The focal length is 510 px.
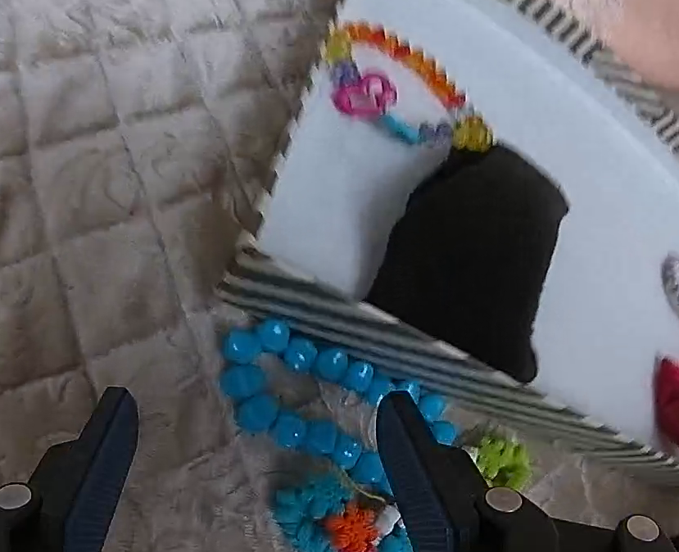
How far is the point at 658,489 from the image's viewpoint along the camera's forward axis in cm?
20.5

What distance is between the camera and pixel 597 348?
20.6cm

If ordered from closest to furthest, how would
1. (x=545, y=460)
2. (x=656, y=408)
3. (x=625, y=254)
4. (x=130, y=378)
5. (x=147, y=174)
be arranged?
(x=130, y=378), (x=147, y=174), (x=545, y=460), (x=656, y=408), (x=625, y=254)

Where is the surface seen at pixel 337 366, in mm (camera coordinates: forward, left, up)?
(140, 0, -25)

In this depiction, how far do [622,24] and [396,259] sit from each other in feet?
1.109

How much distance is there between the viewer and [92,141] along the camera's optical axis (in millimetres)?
142

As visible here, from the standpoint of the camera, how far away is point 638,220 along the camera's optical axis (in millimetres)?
262

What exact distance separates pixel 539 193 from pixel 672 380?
141 millimetres

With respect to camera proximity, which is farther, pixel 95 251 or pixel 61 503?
pixel 95 251

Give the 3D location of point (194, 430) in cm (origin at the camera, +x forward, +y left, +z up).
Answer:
(12.4, 3.7, -4.1)

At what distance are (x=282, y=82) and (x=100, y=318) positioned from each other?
0.370 feet

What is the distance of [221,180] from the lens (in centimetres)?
15.7

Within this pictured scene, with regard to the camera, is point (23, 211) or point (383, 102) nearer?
point (23, 211)

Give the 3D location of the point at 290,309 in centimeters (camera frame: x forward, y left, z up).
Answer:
(12.8, 1.2, -0.9)

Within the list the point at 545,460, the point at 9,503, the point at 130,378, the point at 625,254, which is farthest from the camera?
the point at 625,254

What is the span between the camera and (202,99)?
0.542ft

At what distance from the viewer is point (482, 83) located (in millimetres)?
231

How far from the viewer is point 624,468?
0.182 meters

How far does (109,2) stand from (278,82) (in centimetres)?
7.6

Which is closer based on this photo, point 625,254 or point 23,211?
point 23,211

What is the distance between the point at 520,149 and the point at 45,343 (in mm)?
211

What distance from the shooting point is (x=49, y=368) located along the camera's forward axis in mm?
113

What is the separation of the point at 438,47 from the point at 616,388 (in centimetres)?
18.0
